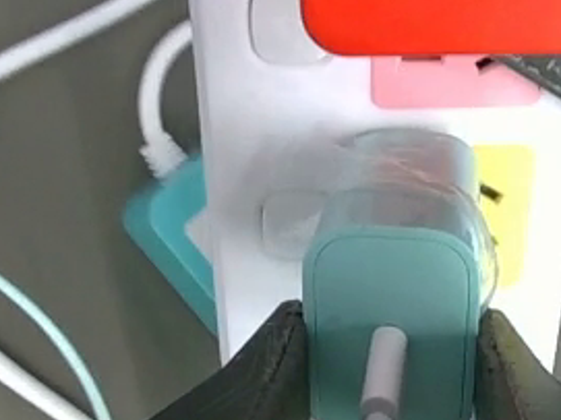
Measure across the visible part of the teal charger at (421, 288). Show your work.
Actual size ≈ 2.8 cm
Edges: (304, 278), (487, 295)
Size in pixels = √((487 − 304)² + (295 − 278)²) = 184 px
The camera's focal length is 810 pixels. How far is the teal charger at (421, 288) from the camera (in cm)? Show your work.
Depth = focal length × actual size ÷ size in pixels = 810 × 2.8 ÷ 184 = 12.3 cm
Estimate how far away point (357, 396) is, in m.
0.13
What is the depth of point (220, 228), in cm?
16.9
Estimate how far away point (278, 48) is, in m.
0.15
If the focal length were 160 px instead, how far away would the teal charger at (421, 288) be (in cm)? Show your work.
Depth = focal length × actual size ÷ size in pixels = 160 × 2.8 ÷ 184 = 2.4 cm
